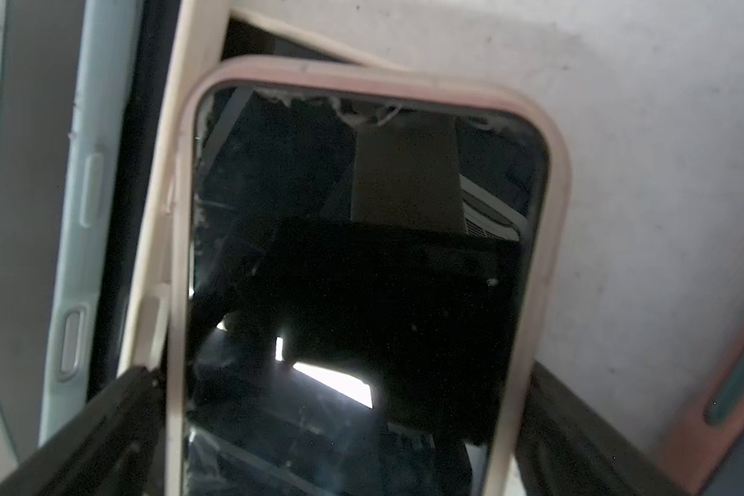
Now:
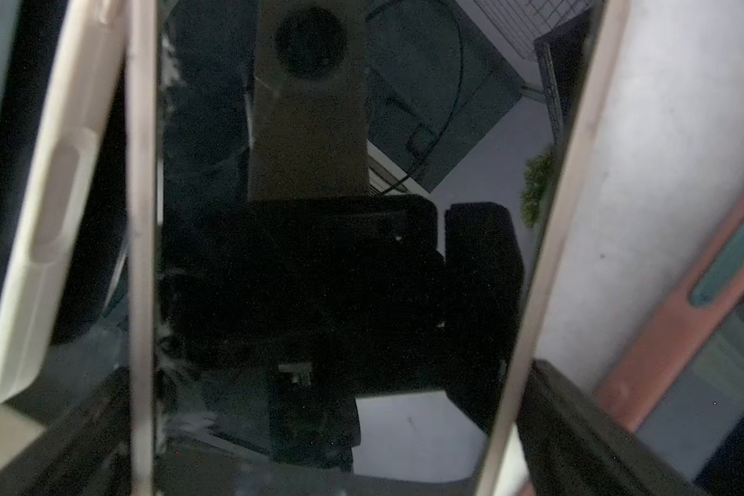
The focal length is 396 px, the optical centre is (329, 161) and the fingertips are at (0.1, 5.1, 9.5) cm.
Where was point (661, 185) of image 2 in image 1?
[663, 299]
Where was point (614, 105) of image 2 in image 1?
[594, 225]
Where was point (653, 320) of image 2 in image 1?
[679, 442]
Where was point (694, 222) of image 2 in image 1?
[706, 336]
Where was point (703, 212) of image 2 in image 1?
[714, 326]
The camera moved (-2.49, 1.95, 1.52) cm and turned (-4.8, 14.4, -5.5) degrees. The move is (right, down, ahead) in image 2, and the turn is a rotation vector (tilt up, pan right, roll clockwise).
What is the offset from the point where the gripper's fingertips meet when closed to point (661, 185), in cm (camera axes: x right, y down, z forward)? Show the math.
Match in image 1: (663, 299)
Lens distortion: small
Corrected for the turn = (663, 299) rotated by (4.8, -14.4, 5.5) degrees = (504, 267)
Parallax in x = 504 − 661 = -157 px
Pixels from centre = 504 − 329 = 175 px
Depth = (focal length × move right − pixels from centre × move ahead) ÷ parallax = (396 × (-2.49) − 175 × 1.52) ÷ (-157) = (-986.04 − 266) ÷ (-157) = -1252.04 ÷ (-157) = 8.0 cm
Right of the camera = (x − centre x) × depth ÷ focal length = (661 − 329) × 8.0 ÷ 396 = 6.7 cm
Down from the camera = (y − centre y) × depth ÷ focal length = (185 − 161) × 8.0 ÷ 396 = 0.5 cm
Offset = (right, down, depth) − fingertips = (6.7, 0.5, 8.0) − (0.1, 5.1, 9.5) = (6.6, -4.6, -1.5) cm
Between the fingers? no
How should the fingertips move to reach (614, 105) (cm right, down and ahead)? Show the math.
Match in image 1: (594, 225)
Lens distortion: small
Corrected for the turn = (594, 225) rotated by (4.8, -14.4, 5.5) degrees = (462, 203)
Parallax in x = 462 − 614 = -152 px
Pixels from centre = 462 − 329 = 133 px
Depth = (focal length × move right − pixels from centre × move ahead) ÷ parallax = (396 × (-2.49) − 133 × 1.52) ÷ (-152) = (-986.04 − 202.16) ÷ (-152) = -1188.2 ÷ (-152) = 7.8 cm
Right of the camera = (x − centre x) × depth ÷ focal length = (614 − 329) × 7.8 ÷ 396 = 5.6 cm
Down from the camera = (y − centre y) × depth ÷ focal length = (105 − 161) × 7.8 ÷ 396 = -1.1 cm
Offset = (right, down, depth) − fingertips = (5.6, -1.1, 7.8) − (0.1, 5.1, 9.5) = (5.5, -6.2, -1.7) cm
Between the fingers? no
